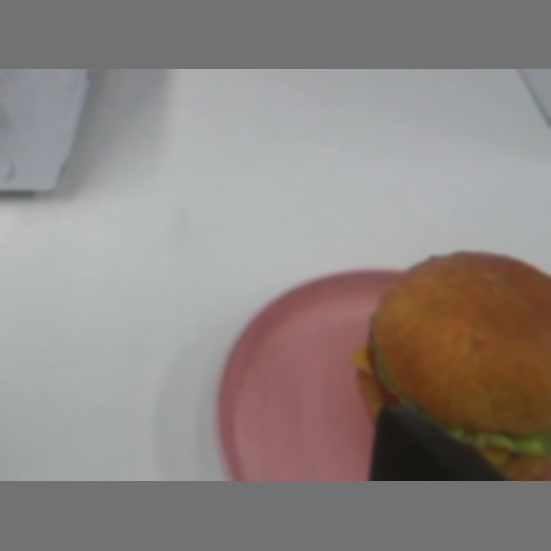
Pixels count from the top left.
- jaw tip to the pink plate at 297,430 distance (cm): 28
